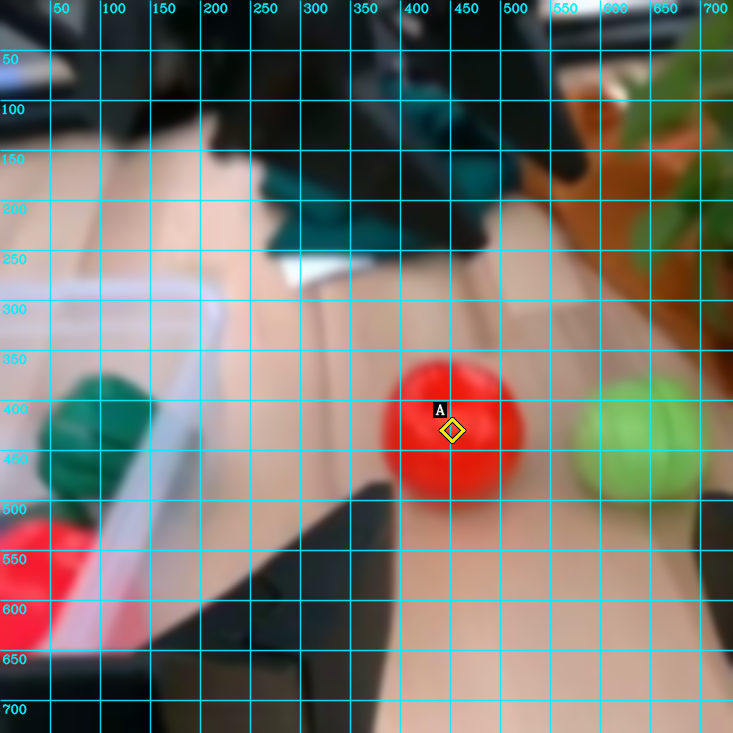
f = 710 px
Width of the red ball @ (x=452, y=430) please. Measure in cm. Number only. 5
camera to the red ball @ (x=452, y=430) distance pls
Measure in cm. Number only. 25
